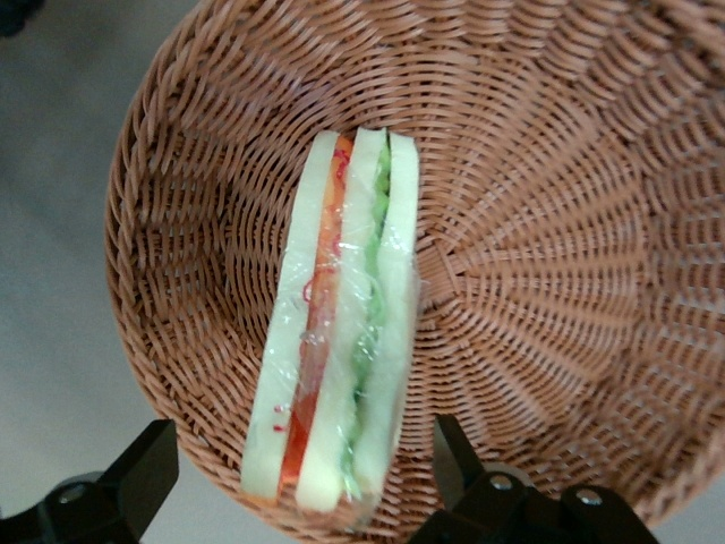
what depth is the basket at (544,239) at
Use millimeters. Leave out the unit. 209
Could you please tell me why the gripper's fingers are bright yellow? They're black, not yellow.
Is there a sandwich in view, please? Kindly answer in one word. Yes
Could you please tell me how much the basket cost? The photo can't show its price.
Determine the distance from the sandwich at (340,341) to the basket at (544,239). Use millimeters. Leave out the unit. 119
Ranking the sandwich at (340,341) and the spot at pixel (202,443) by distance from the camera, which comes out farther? spot at pixel (202,443)
